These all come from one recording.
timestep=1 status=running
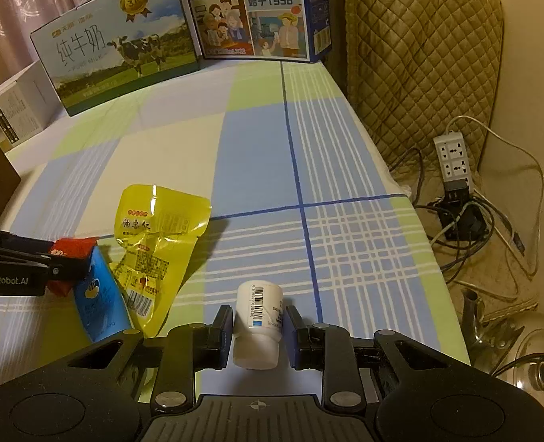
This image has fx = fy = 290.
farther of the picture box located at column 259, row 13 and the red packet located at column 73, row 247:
picture box
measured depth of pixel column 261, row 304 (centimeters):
13.8
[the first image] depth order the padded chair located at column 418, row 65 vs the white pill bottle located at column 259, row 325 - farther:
padded chair
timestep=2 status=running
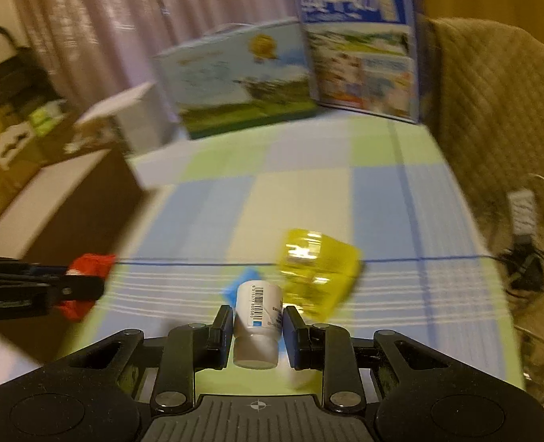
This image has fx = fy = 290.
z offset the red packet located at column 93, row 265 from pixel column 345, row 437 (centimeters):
16.3
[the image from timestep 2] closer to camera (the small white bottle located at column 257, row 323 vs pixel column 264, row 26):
small white bottle located at column 257, row 323
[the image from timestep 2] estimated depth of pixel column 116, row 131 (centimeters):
57.9
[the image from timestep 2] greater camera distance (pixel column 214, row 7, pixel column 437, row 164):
pixel column 214, row 7
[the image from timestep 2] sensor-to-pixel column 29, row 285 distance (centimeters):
12.0
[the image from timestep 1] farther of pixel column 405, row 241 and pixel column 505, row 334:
pixel column 505, row 334
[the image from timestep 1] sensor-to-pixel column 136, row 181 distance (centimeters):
29.0
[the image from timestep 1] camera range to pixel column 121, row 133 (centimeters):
36.9
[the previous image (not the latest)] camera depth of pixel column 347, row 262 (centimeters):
20.1
